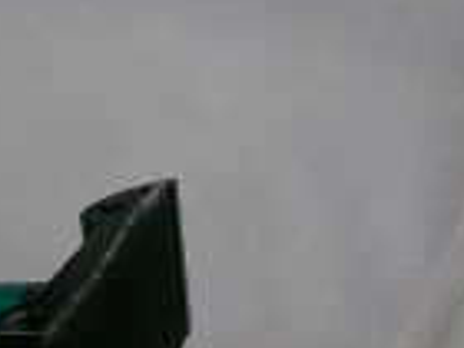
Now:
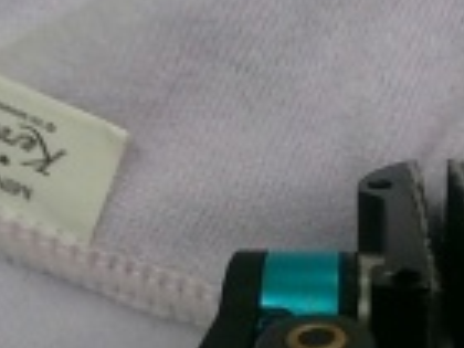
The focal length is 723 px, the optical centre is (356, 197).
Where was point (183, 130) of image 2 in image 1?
[61, 212]
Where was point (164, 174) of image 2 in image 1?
[48, 240]
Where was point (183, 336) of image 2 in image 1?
hidden
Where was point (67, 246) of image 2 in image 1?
out of view
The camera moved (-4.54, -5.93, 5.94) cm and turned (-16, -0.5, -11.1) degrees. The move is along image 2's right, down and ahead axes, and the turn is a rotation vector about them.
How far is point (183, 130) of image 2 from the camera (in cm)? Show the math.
Match in image 1: (61, 212)
Lens distortion: small
Without the rotation = (61, 212) rotated by (16, 0.5, 11.1) degrees = (78, -53)
Disparity in y = -53 - 130 = -183 px
Pixels from centre = -53 - 197 = -250 px
Depth = (focal length · move down - pixels from centre · move ahead) / disparity = (723 · (-5.93) - (-250) · 5.94) / (-183) = (-4287.39 - (-1485)) / (-183) = -2802.39 / (-183) = 15.3 cm
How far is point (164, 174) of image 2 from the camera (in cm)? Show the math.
Match in image 1: (48, 240)
Lens distortion: small
Without the rotation = (48, 240) rotated by (16, 0.5, 11.1) degrees = (62, -25)
Disparity in y = -25 - 174 = -199 px
Pixels from centre = -25 - 197 = -222 px
Depth = (focal length · move down - pixels from centre · move ahead) / disparity = (723 · (-5.93) - (-222) · 5.94) / (-199) = (-4287.39 - (-1318.68)) / (-199) = -2968.71 / (-199) = 14.9 cm
